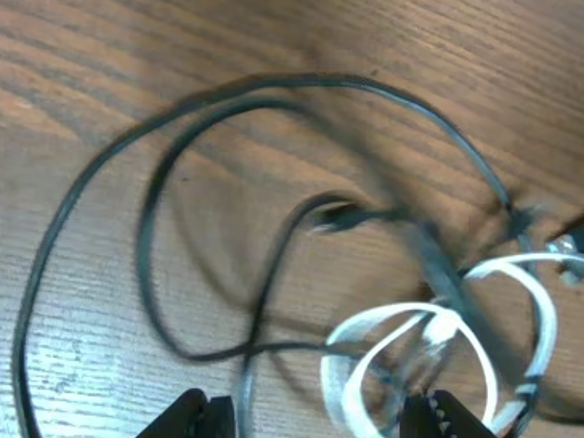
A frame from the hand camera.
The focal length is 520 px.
The spot at (490, 116) is at a depth of 28.7 cm.
The distance from the camera to the spot at (18, 382) is 23.5 cm.
The spot at (387, 87) sits 27.2 cm from the camera.
The estimated depth of the spot at (401, 182) from the camera is 27.6 cm.
The spot at (174, 210) is at a depth of 24.8 cm.
